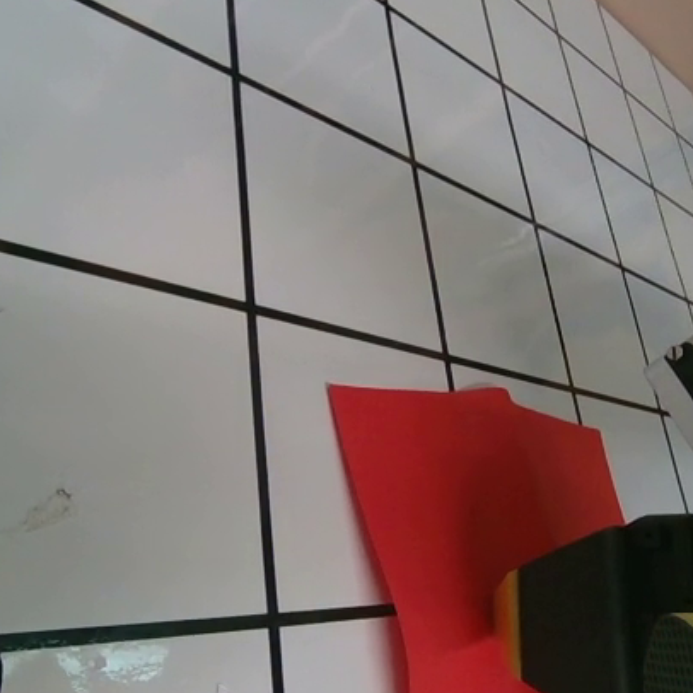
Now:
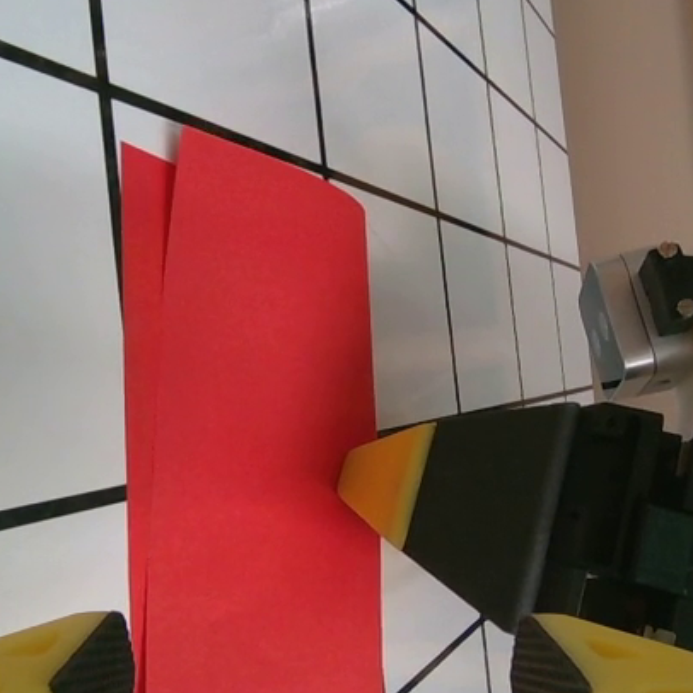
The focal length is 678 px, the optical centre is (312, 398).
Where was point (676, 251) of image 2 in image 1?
moved
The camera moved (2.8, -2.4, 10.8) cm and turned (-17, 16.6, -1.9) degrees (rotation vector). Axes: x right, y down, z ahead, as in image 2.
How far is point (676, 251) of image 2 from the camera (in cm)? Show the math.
Same point in image 1: it moved, so can't triangulate
Depth ≈ 20.0 cm
